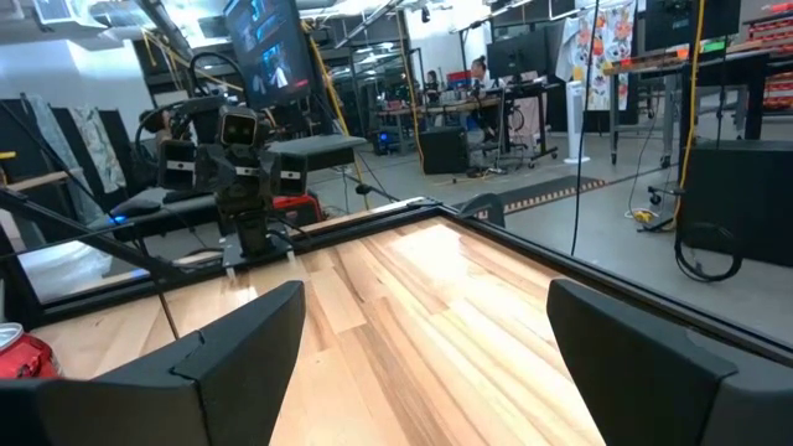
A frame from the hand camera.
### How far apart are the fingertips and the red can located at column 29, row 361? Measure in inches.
From the end effector fingertips to the red can located at column 29, row 361 it is 8.7 in.

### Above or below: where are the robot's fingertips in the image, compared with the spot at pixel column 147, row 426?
In the image, the robot's fingertips are above the spot at pixel column 147, row 426.

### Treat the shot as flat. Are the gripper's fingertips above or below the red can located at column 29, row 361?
The gripper's fingertips appear above the red can located at column 29, row 361 in the shot.

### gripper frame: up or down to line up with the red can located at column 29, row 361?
In the gripper's own frame, pointing straight at the red can located at column 29, row 361 requires the gripper to move down.

